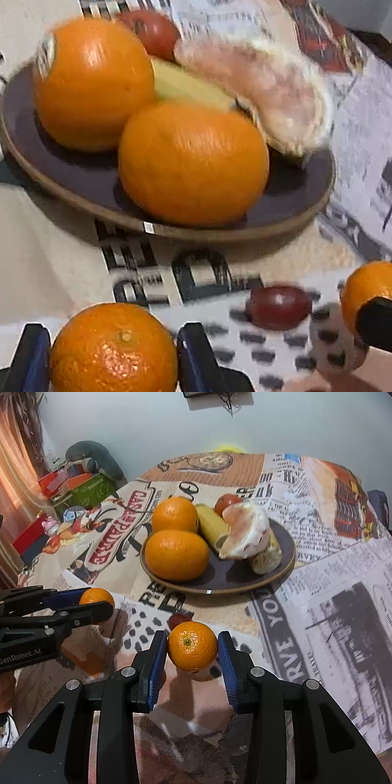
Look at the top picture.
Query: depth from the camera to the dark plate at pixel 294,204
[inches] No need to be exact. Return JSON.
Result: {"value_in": 8}
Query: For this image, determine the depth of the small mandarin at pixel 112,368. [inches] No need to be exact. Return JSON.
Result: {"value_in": 4}
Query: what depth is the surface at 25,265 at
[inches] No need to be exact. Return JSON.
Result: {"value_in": 7}
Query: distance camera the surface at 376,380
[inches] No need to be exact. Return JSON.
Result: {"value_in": 7}
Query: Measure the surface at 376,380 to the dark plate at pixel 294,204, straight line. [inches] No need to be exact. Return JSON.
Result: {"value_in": 4}
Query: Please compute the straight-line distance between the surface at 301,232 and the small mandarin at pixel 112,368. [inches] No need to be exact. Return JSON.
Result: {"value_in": 6}
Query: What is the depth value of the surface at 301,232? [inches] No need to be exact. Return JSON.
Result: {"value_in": 9}
